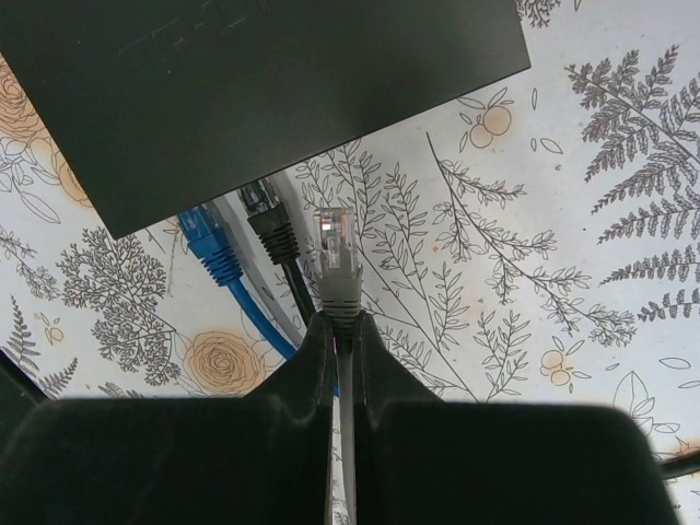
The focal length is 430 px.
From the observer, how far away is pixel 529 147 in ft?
0.511

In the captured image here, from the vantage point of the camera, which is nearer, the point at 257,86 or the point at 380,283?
the point at 257,86

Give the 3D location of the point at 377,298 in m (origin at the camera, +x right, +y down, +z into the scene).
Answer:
(0.012, 0.013, 0.187)

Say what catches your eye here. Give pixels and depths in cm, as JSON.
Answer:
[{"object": "black plug", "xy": [263, 210], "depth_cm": 16.3}, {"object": "blue plug", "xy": [208, 243], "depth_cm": 16.9}]

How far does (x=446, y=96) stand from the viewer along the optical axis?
0.134 m

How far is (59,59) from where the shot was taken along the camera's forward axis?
0.467ft

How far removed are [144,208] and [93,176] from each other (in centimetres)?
2.1

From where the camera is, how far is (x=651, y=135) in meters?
0.149

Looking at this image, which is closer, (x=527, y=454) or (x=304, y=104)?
(x=527, y=454)

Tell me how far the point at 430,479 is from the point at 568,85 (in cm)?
15.6

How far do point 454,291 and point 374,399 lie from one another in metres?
0.113

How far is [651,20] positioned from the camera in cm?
13.7

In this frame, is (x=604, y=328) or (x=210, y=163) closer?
(x=210, y=163)

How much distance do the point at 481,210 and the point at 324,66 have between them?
0.260 feet

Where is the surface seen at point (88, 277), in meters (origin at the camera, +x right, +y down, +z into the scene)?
(-0.126, 0.005, 0.204)

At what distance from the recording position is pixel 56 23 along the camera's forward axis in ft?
0.453

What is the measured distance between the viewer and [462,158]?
0.161 m

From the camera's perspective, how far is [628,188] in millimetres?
157
